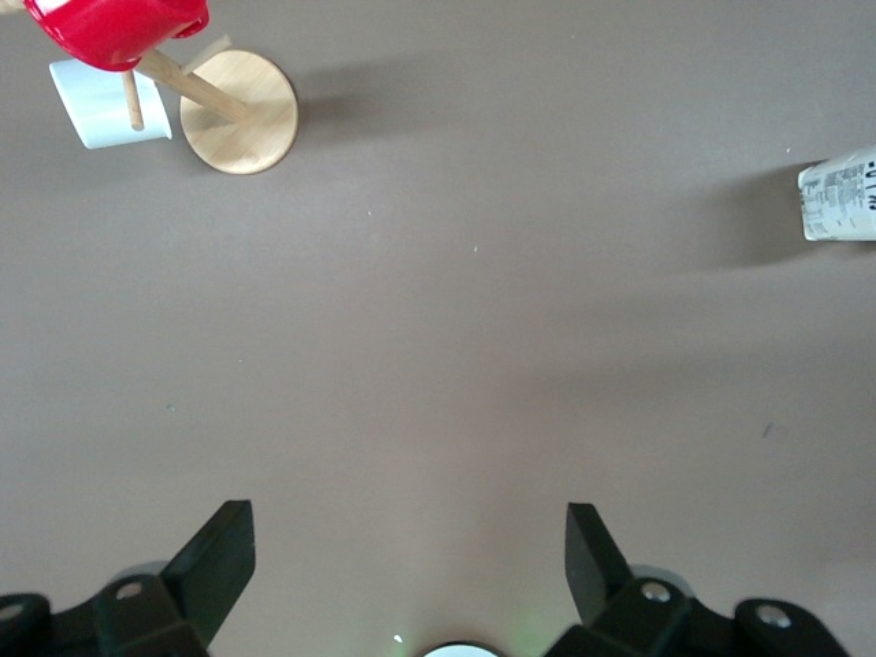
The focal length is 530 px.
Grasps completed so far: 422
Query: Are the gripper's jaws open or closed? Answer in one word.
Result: Open
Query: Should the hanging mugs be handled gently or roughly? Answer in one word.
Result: Gently
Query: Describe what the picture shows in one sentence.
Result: A black two-fingered gripper is over a plain grey-brown surface, with a red mug and a pale blue mug on a wooden stand at the top left and a white printed container at the right edge.
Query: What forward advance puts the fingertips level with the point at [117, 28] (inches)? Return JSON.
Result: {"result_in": 5.7}
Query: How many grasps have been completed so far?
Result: 422 grasps
